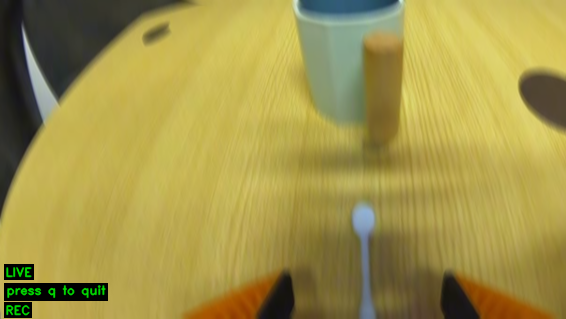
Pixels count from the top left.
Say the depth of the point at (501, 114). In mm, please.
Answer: 193 mm.
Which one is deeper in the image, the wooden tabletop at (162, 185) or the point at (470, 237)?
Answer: The wooden tabletop at (162, 185).
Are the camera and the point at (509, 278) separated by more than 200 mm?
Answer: No.
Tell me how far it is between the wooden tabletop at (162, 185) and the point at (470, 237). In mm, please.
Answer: 236 mm.
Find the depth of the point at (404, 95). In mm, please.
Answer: 232 mm.
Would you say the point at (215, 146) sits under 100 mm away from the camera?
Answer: No.
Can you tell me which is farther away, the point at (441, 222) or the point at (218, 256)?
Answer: The point at (218, 256).
